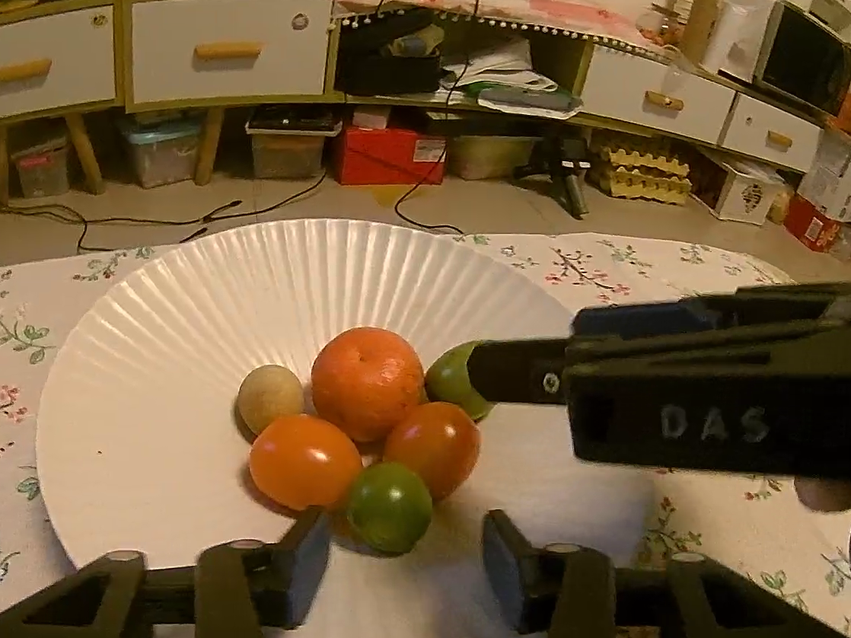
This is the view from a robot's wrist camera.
[request] A scan reads the image's pixels row by row starting from the top. Which does it reach first, the small yellow fruit at column 272, row 394 or the round green fruit at column 390, row 501?
[reply] The small yellow fruit.
[request] If this image were displayed mirrored, would the small yellow fruit at column 272, row 394 show up on the right or left half?
[reply] Right.
